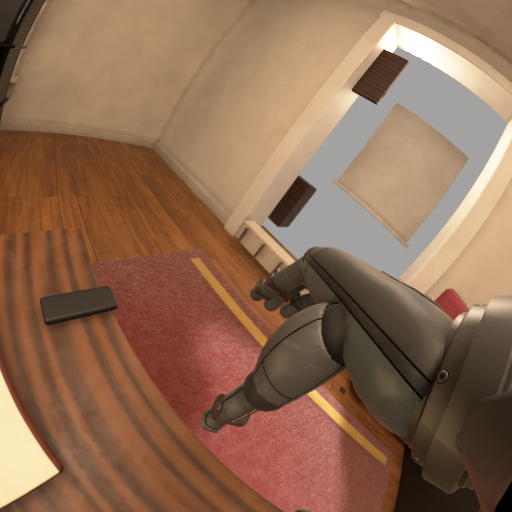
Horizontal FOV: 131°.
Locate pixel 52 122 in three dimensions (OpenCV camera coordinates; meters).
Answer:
(-2.012, -1.320, 1.255)

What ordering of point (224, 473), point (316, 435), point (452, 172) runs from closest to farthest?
point (224, 473), point (316, 435), point (452, 172)

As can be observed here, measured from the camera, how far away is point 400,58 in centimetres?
97.5

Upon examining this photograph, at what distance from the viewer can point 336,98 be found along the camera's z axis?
1.25 meters

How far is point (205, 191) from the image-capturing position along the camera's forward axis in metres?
2.02

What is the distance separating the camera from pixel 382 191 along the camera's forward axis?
7.242ft

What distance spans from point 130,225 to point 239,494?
1.34 metres

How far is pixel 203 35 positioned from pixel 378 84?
2.00 meters

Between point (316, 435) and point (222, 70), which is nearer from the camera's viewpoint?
point (316, 435)

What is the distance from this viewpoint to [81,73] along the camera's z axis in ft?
3.68

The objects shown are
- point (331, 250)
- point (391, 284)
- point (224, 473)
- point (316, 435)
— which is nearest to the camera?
point (391, 284)

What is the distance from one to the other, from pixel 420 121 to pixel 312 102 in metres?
1.68

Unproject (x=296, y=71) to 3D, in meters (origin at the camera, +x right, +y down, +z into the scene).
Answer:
(0.344, -1.569, 1.422)

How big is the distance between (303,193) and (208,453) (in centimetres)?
254.8

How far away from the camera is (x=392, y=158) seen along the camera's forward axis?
207.5cm

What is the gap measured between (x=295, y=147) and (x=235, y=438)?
66.38 inches

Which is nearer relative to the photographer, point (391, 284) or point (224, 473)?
point (391, 284)

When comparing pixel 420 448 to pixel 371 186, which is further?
pixel 371 186

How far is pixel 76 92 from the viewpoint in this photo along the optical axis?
48.63 inches

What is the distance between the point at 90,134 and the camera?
1667mm

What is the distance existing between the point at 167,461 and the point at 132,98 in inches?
110.84

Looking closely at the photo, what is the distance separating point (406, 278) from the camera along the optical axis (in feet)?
4.09

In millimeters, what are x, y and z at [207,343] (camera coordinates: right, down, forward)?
(-211, 380, 905)
